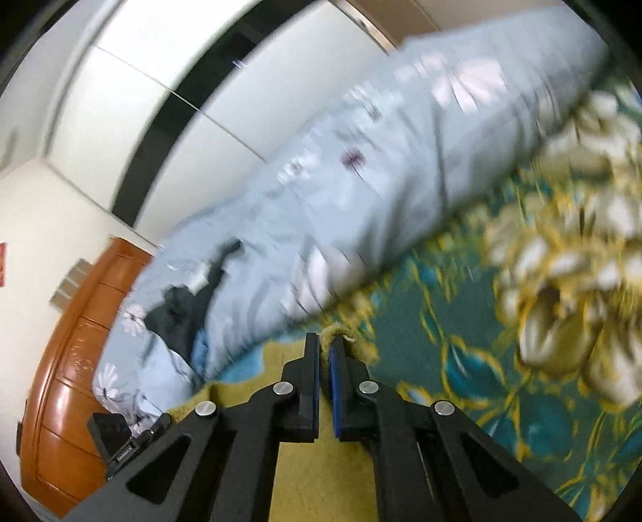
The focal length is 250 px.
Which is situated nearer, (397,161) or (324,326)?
(397,161)

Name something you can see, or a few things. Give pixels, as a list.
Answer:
- wooden headboard (68, 361)

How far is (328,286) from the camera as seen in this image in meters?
0.259

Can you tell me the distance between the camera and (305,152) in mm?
673

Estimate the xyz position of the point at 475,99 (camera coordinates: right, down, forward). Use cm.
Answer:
(16.3, -18.5, 16.9)

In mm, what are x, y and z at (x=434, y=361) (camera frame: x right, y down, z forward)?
(85, 64, 161)

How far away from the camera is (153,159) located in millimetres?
1230

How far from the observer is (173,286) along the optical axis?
55.8 cm

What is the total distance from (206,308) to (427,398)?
443 mm

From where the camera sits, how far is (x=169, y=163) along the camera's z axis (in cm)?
127.6

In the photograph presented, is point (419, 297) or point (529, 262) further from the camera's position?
point (419, 297)

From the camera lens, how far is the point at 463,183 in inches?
7.18

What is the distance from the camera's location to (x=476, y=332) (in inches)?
5.79

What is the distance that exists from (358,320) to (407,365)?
0.252 feet

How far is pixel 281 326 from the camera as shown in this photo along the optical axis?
315mm

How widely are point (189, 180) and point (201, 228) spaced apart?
0.500 meters

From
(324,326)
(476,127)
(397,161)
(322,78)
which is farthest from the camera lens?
(322,78)

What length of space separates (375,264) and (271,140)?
4.537ft
